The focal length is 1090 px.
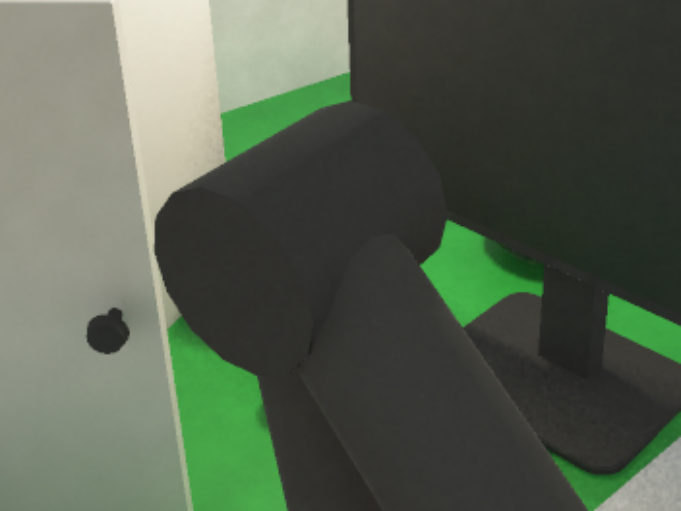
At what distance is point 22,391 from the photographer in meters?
0.802

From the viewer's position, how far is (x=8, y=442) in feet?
2.723

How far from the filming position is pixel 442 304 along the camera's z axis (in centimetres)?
36.7

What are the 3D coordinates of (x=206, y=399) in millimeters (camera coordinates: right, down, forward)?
(-121, 130, 1020)

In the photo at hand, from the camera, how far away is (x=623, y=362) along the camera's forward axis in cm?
101.7

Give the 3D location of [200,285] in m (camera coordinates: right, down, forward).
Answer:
(-0.048, 0.010, 0.381)

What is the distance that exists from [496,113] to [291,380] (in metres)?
0.575

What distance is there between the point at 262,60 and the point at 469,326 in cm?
60.2

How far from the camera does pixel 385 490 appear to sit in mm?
349

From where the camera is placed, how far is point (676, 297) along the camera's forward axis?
2.849 feet

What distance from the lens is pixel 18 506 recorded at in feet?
2.842

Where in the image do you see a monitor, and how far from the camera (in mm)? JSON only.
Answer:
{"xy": [641, 136], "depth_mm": 825}

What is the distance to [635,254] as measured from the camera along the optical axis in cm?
88.0
